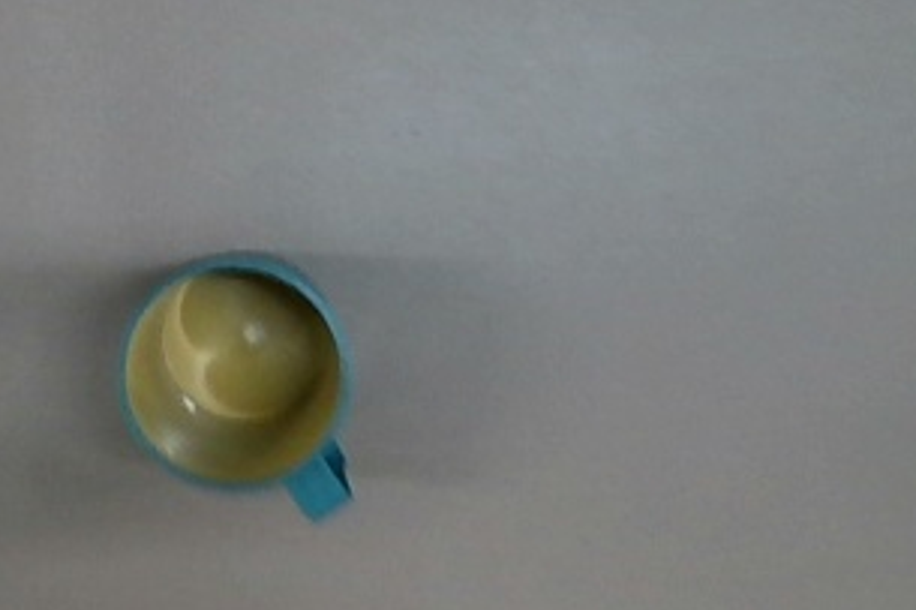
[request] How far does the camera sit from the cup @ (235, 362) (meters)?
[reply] 0.500 meters
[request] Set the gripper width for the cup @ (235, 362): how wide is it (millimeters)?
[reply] 93 millimeters
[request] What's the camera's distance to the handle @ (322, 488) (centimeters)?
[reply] 48.8 centimeters
